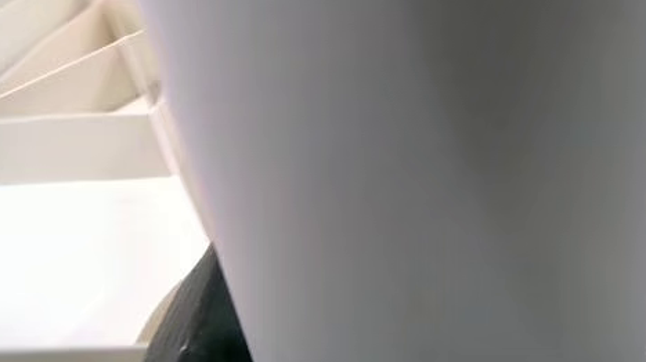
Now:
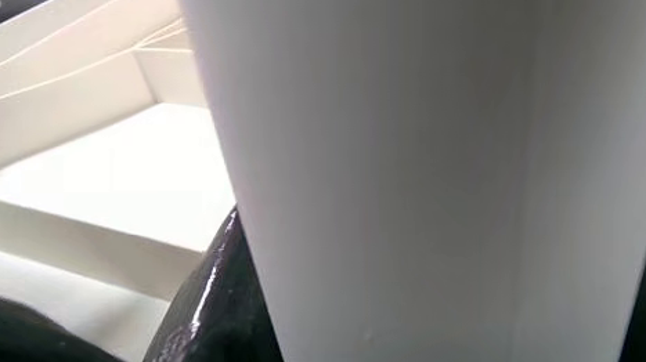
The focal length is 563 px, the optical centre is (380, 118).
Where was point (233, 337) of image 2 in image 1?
on the gripper
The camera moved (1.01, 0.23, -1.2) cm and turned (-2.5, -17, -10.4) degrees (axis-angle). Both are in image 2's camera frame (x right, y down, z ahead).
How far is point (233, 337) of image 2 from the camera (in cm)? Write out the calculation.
Same point in image 1: it moves with the camera, so can't triangulate
Depth ≈ 5.7 cm
